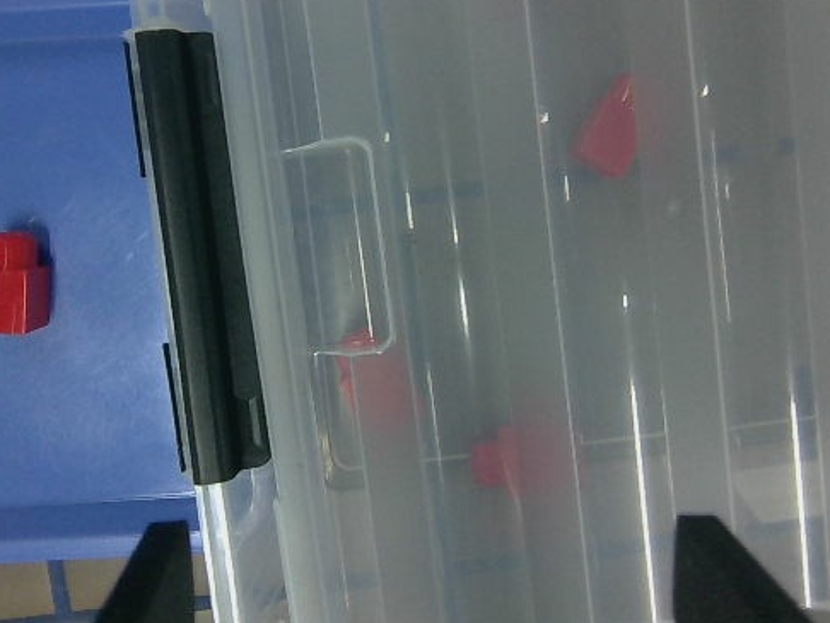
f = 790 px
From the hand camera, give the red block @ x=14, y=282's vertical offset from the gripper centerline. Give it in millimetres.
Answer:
Up 6 millimeters.
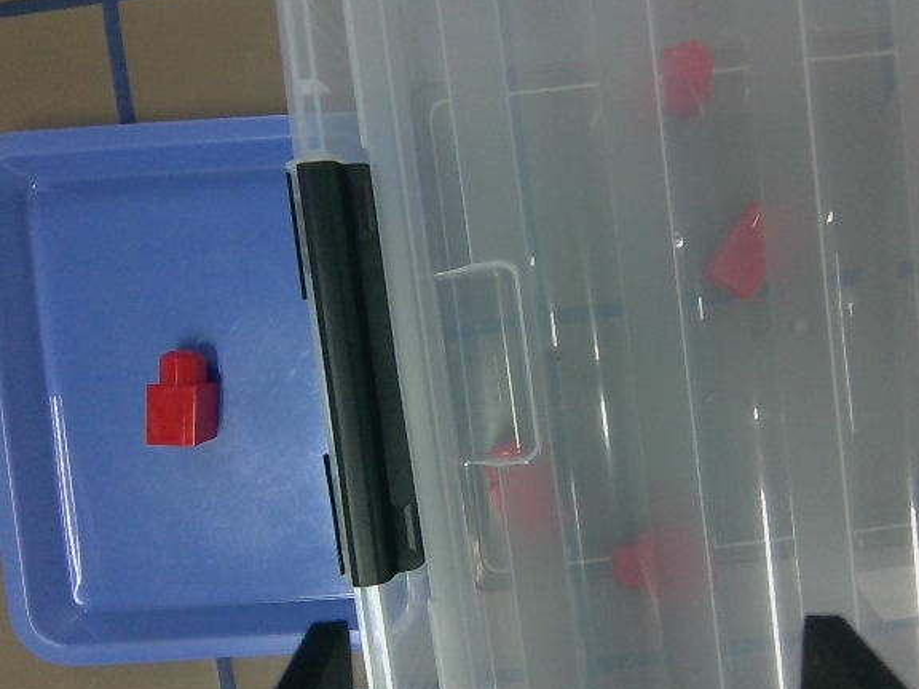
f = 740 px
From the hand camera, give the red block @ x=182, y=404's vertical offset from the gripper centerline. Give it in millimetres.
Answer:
Up 3 millimeters.
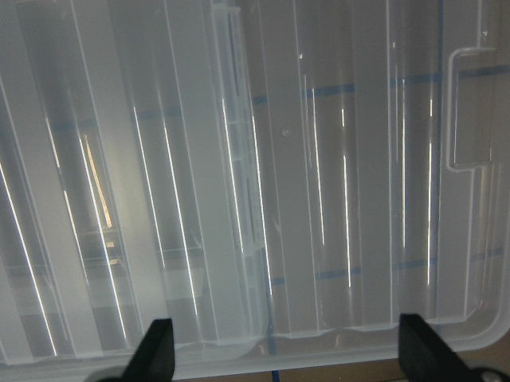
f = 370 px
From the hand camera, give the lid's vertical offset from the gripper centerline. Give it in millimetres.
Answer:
Up 56 millimeters.
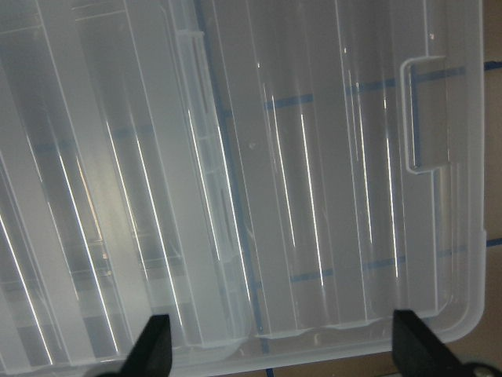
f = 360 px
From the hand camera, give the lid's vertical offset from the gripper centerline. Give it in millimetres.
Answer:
Up 57 millimeters.
